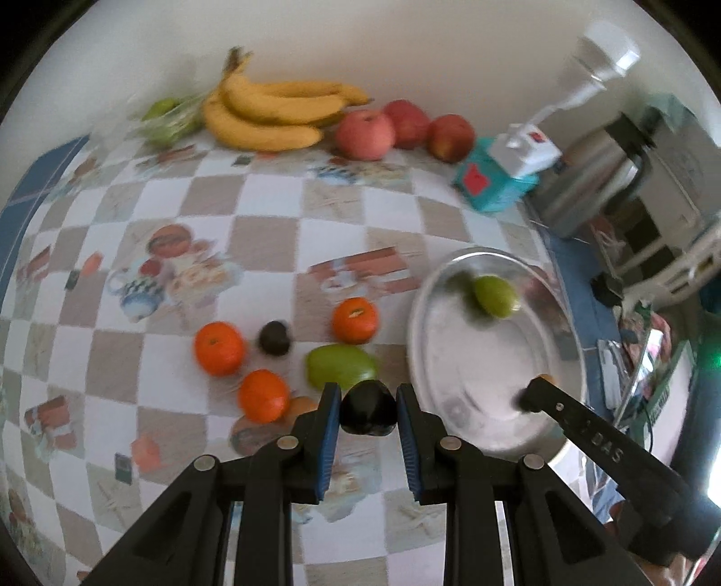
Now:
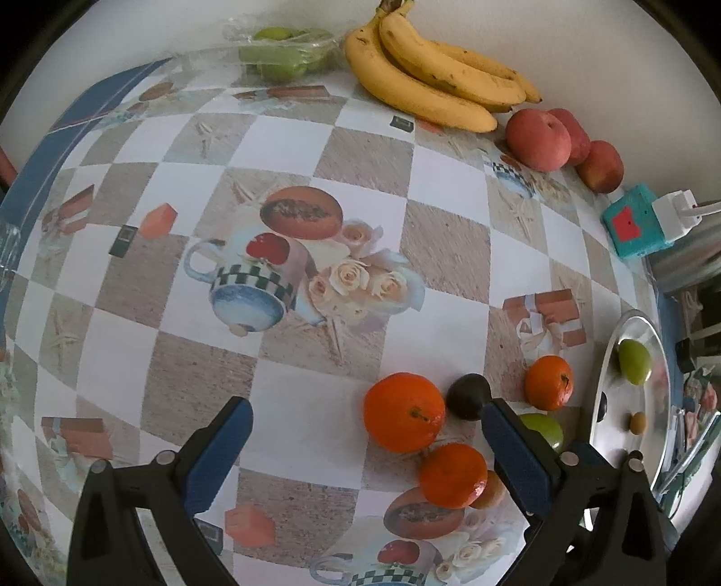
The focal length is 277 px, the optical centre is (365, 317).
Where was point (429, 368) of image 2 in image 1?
[245, 322]
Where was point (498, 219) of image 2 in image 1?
[310, 209]
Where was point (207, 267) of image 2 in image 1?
[118, 286]
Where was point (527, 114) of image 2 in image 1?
[346, 117]
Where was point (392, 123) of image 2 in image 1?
[235, 162]
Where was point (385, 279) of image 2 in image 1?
[215, 271]
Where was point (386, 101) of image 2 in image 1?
[235, 145]
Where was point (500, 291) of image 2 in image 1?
[307, 261]
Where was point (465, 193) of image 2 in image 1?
[283, 198]
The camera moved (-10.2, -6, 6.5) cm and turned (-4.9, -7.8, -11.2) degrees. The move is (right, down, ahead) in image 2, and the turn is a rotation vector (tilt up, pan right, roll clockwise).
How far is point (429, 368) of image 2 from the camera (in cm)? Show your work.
In image 1: (245, 322)
Lens distortion: too large to triangulate
Estimated depth ≈ 15.8 cm
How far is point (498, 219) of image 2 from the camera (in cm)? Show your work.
In image 1: (310, 209)
Lens distortion: too large to triangulate
Estimated depth ≈ 19.5 cm
